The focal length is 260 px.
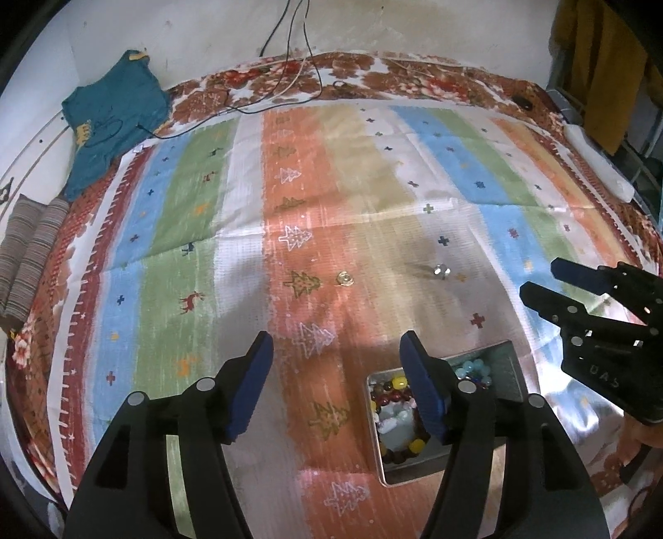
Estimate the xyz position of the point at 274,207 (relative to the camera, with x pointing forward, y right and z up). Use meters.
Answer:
(0.348, -0.088, 0.093)

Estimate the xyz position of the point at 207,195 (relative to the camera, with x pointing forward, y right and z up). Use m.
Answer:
(0.364, -0.210, 0.127)

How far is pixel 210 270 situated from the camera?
288 mm

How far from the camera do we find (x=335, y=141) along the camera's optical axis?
1.439 feet

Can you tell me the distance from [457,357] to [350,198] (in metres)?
0.26

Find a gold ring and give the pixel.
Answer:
(344, 279)

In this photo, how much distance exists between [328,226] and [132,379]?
0.32m

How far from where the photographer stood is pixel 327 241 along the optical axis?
0.32 meters

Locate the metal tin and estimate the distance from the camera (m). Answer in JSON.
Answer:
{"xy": [511, 356], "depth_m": 0.180}

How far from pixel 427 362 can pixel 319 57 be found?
958 mm

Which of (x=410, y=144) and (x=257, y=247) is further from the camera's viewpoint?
(x=410, y=144)

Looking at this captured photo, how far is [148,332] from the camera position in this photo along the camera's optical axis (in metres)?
0.24

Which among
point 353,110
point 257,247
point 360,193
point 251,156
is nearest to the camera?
point 257,247

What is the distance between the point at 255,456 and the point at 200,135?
621mm

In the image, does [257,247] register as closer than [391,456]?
No

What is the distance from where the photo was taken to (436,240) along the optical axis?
12.61 inches

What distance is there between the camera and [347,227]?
331mm

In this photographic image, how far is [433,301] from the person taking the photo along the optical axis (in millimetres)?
279

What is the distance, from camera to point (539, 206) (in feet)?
1.24
